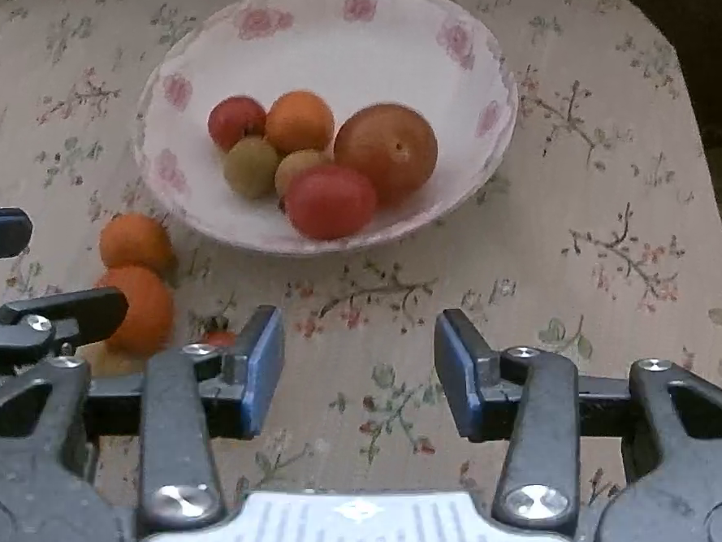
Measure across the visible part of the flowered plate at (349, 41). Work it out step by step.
Physical size ~ 17.7 cm
Edges: (136, 153), (514, 81)
Apparent size = sqrt((514 - 136)**2 + (153 - 81)**2) = 385 px
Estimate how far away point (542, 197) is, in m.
0.27
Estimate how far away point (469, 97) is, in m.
0.29
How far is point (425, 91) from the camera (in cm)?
30.8
